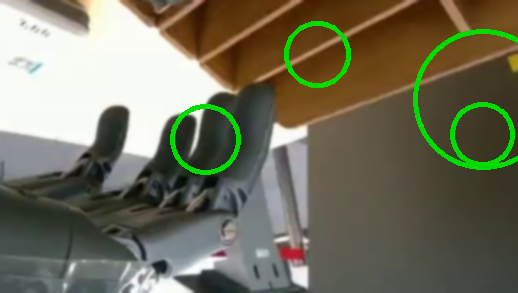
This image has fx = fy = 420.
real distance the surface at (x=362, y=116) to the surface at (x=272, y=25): 11.5 centimeters
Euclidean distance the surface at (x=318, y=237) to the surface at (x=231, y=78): 13.3 centimeters
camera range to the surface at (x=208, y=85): 46.9 centimeters
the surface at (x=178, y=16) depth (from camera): 17.8 centimeters
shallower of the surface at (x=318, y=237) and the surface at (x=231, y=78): the surface at (x=231, y=78)
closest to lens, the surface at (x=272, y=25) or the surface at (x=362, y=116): the surface at (x=272, y=25)
